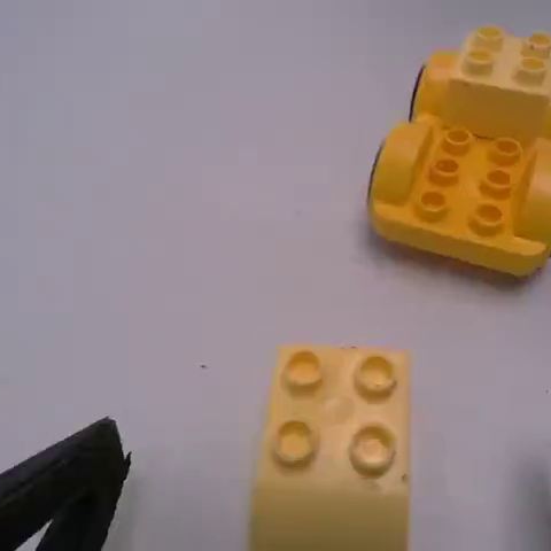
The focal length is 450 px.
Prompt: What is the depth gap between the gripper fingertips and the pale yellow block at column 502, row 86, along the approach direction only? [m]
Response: 0.081 m

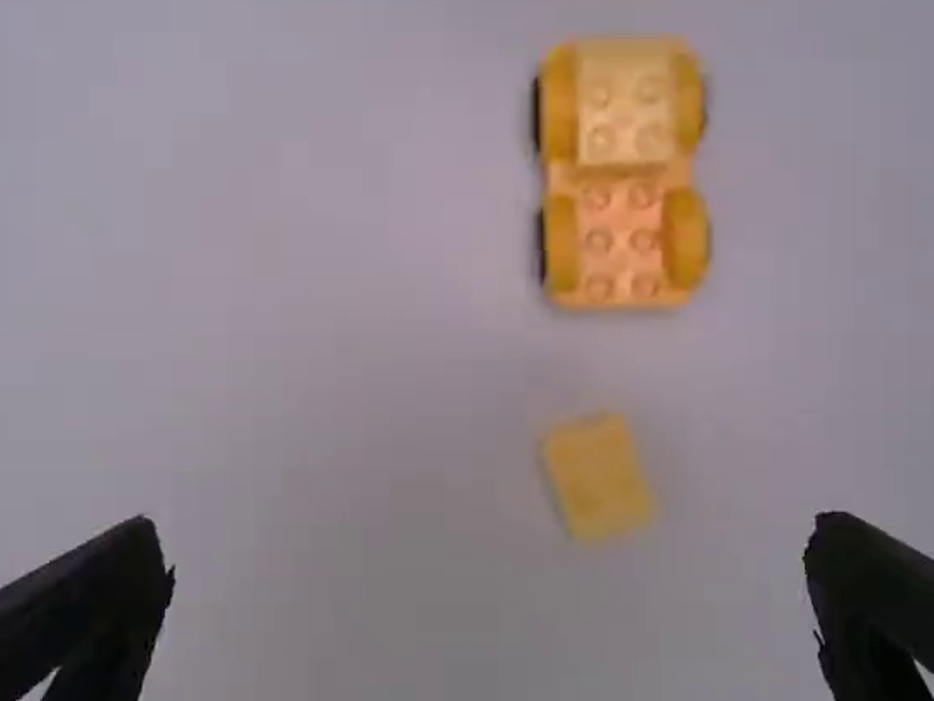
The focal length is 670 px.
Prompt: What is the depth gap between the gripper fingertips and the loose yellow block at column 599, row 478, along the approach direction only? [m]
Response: 0.121 m

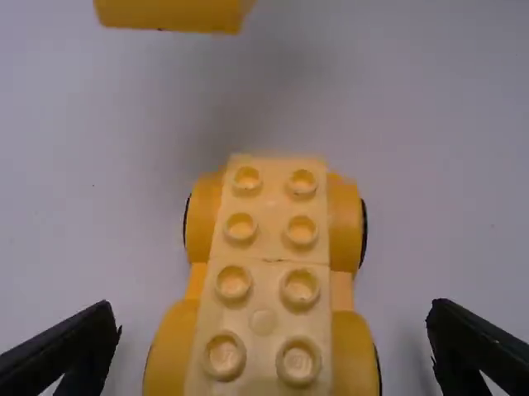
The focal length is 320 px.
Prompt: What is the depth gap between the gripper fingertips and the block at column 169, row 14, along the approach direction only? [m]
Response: 0.014 m

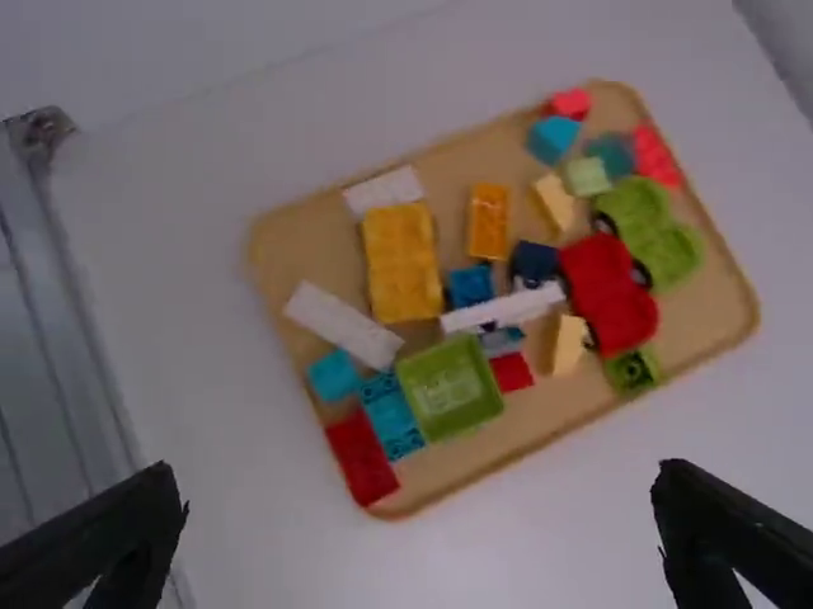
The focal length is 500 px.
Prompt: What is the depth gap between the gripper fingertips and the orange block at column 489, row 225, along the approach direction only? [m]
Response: 0.327 m

